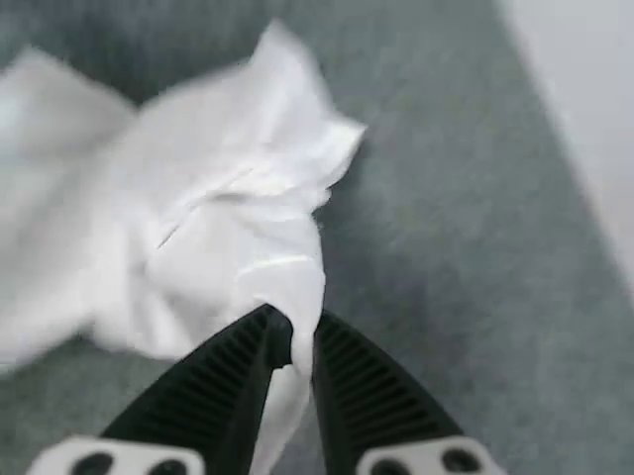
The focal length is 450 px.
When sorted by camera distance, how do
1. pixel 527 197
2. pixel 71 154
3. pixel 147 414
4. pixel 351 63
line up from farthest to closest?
1. pixel 527 197
2. pixel 351 63
3. pixel 71 154
4. pixel 147 414

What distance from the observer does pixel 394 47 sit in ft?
1.051

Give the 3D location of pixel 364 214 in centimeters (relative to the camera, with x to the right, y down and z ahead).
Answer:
(2.6, -1.7, 31.5)

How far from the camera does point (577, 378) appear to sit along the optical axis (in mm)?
374

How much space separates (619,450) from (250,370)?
427 millimetres

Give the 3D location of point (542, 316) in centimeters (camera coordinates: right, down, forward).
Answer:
(17.5, 6.3, 36.4)

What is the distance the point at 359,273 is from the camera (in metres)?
0.313

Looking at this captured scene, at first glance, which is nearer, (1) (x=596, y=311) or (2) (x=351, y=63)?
(2) (x=351, y=63)

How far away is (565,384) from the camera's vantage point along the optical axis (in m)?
0.370

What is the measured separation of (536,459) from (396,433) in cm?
34.7

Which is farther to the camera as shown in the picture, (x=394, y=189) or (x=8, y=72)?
(x=394, y=189)

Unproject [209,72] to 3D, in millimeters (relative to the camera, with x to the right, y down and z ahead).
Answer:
(-73, -104, 281)

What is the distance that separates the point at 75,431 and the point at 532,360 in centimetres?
32.6

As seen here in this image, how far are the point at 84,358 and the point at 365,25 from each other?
0.280m

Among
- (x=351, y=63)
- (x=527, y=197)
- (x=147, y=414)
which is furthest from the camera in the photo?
(x=527, y=197)

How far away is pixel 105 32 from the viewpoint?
262 millimetres

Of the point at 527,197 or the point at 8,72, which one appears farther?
the point at 527,197

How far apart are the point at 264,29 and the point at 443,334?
0.248m

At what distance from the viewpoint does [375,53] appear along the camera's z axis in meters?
0.316

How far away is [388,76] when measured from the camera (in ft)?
1.048

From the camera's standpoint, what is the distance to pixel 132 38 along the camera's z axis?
0.875ft

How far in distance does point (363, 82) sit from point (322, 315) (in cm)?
22.8

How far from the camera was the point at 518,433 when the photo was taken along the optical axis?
0.354m
